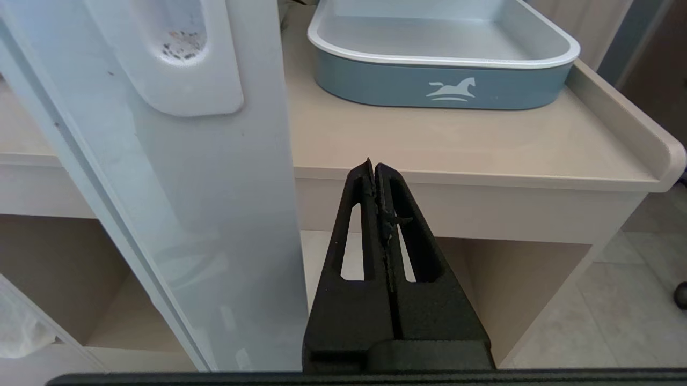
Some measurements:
Q1. Say the depth of the spot at (486, 43).
A1. 0.569 metres

Q2. Say the depth of the spot at (429, 89).
A2. 0.401 metres

Q3. Say the depth of the spot at (611, 359).
A3. 1.053 metres

Q4. Say the depth of the spot at (380, 60).
A4. 0.385 metres

Q5. Say the depth of the spot at (580, 148).
A5. 0.363 metres

Q6. Say the depth of the spot at (622, 65).
A6. 1.781 metres

Q7. How far off is the spot at (464, 148) from whoever took this picture?
A7. 0.359 metres

Q8. Tell me the distance between the spot at (622, 65) and the spot at (380, 60).
A8. 2.030 metres

